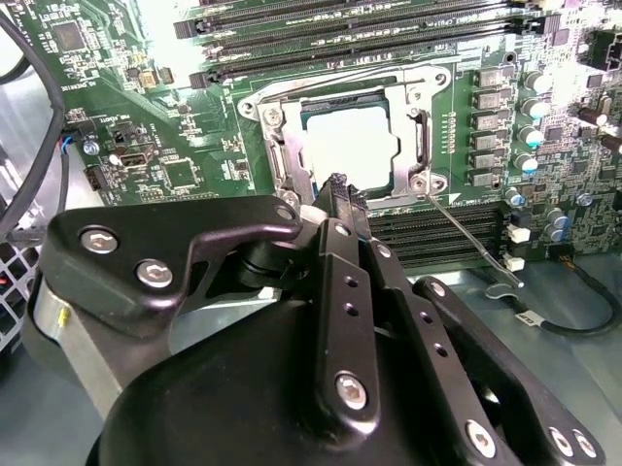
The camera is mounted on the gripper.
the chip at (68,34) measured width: 12 millimetres
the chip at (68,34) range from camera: 175 millimetres
